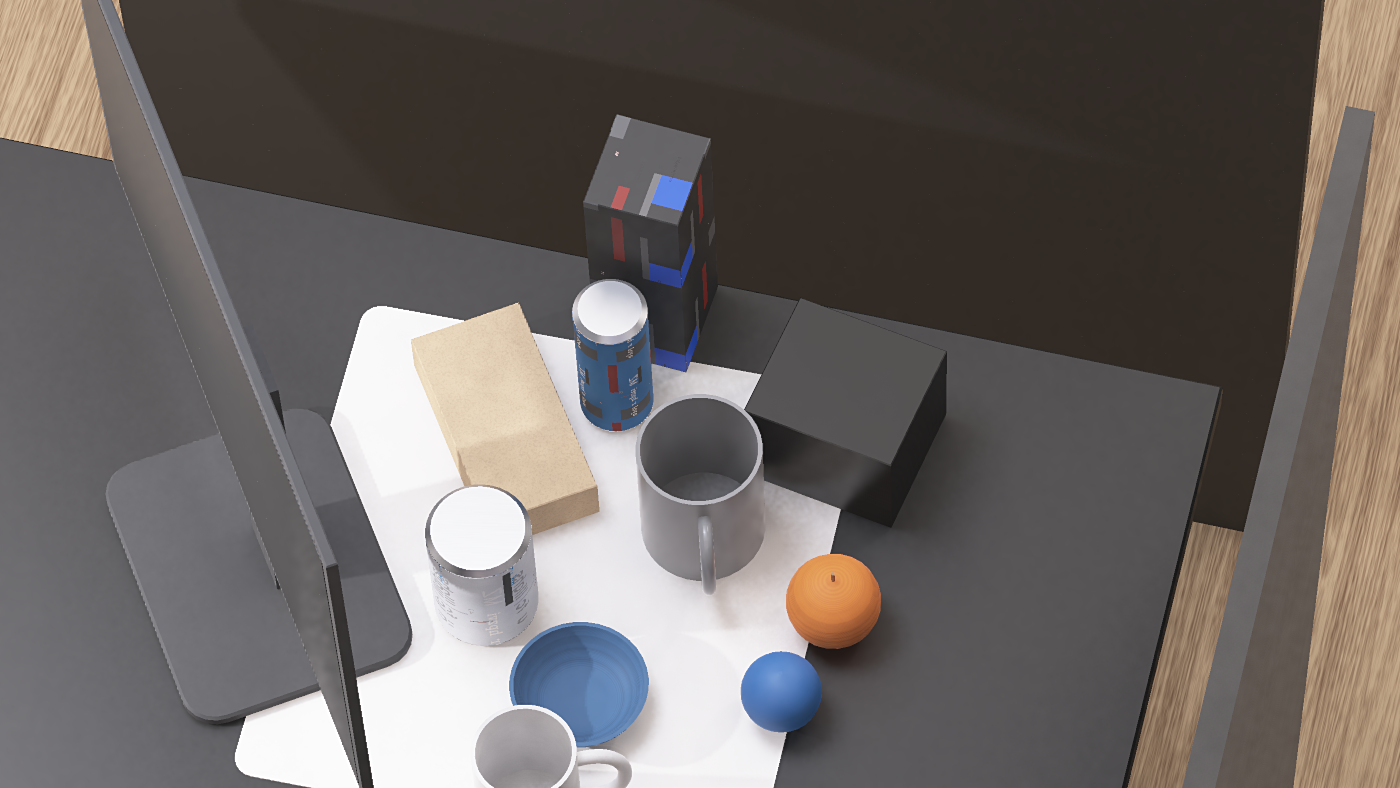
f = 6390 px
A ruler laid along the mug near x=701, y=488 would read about 0.14 m.
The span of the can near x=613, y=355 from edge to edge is 0.05 m.
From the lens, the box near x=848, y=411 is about 4.49 m away.
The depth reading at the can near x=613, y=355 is 4.49 m.
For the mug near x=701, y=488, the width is 0.09 m.
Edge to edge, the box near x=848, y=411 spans 0.14 m.
